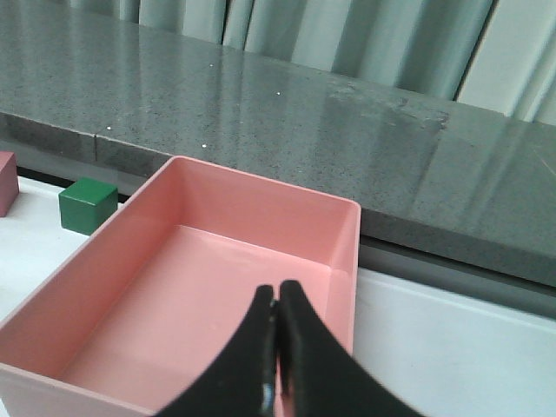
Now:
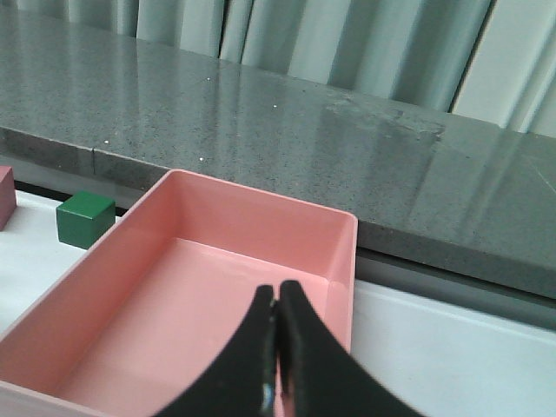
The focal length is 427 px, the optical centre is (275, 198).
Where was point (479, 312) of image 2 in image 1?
[482, 300]
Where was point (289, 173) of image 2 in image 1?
[292, 160]
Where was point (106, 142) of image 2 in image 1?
[108, 129]
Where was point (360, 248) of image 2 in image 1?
[363, 235]
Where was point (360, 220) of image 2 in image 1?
[364, 207]
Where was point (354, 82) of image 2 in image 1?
[358, 69]
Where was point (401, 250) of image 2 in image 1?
[405, 238]
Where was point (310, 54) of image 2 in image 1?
[314, 40]
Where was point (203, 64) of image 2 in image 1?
[206, 51]
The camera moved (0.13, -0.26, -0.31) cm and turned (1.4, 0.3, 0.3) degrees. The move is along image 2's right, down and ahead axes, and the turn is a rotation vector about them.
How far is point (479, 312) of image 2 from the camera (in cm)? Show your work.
Same point in image 1: (482, 300)
Lens distortion: small
Without the rotation = (482, 300) rotated by (-1.4, -0.3, -0.3) degrees = (481, 310)
Parallax in x = 481 − 479 = 2 px, too small to triangulate
Depth by eye ≈ 57.3 cm
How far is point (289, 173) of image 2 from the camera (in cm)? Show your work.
Same point in image 1: (292, 160)
Lens distortion: small
Without the rotation = (292, 160) rotated by (-1.4, -0.3, -0.3) degrees = (290, 170)
Parallax in y = 170 − 173 = -3 px, too small to triangulate
Depth by eye ≈ 61.0 cm
